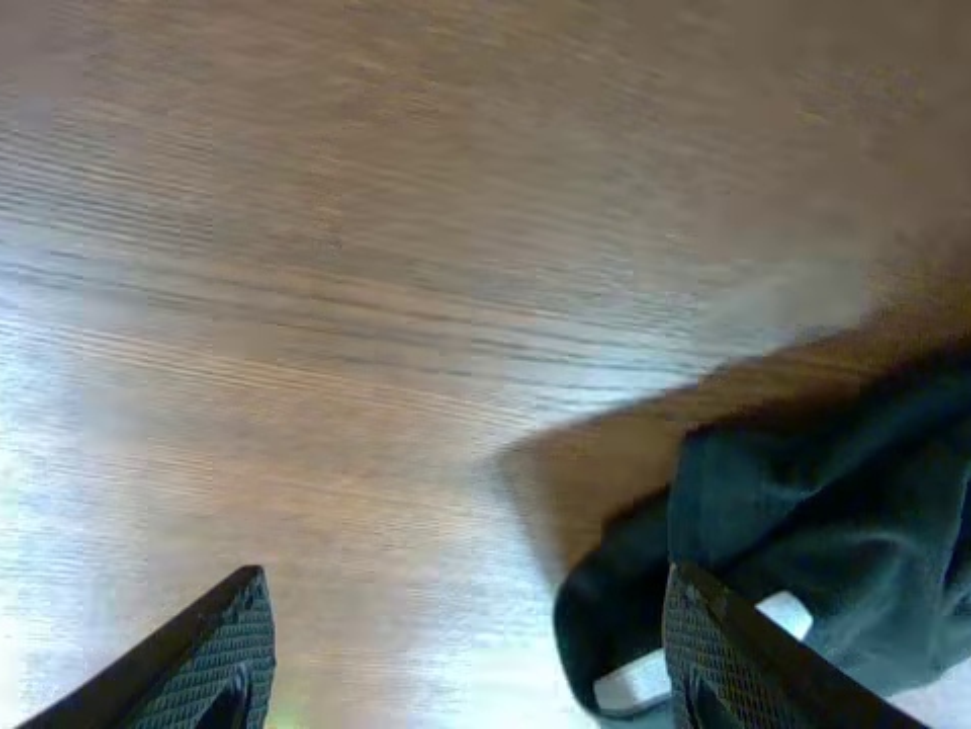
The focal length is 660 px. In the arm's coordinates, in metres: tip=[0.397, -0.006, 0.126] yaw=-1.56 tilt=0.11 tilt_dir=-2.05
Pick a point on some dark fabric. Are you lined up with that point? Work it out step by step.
Dark fabric: at (923, 513)
Where the gripper would land: (431, 264)
Error right in the picture ≈ 0.176 m
Error up in the picture ≈ -0.085 m
Picture right, in the arm's axes = (cos(yaw), sin(yaw)) = (cos(-1.56), sin(-1.56)) = (0.011, -1.000)
Picture up, in the arm's axes = (-sin(yaw), cos(yaw)) = (1.000, 0.011)
Move = error right * picture right + error up * picture up = 0.176 * (0.011, -1.000) + (-0.085) * (1.000, 0.011) = (-0.083, -0.177) m
Goal = tip + move = (0.397, -0.006) + (-0.083, -0.177) = (0.314, -0.183) m
Length of the move = sqrt((-0.083)^2 + (-0.177)^2) = 0.195 m
Lined up (within 0.02 m)? 0.195 >= 0.02, so no
